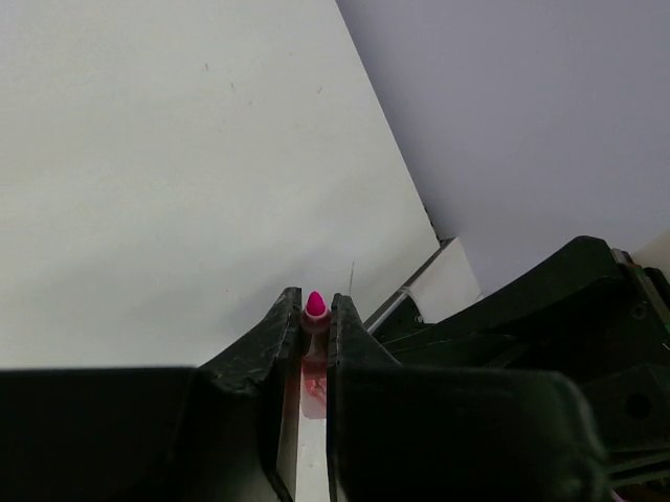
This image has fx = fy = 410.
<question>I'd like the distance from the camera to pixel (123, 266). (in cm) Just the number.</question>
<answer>40.3</answer>
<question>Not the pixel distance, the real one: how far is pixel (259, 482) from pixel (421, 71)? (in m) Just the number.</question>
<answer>0.718</answer>
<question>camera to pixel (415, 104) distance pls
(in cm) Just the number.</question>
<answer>71.1</answer>
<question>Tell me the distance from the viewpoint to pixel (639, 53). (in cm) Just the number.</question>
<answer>49.5</answer>
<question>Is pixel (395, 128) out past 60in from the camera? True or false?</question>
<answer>False.</answer>
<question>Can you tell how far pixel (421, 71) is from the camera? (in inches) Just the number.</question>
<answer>26.7</answer>
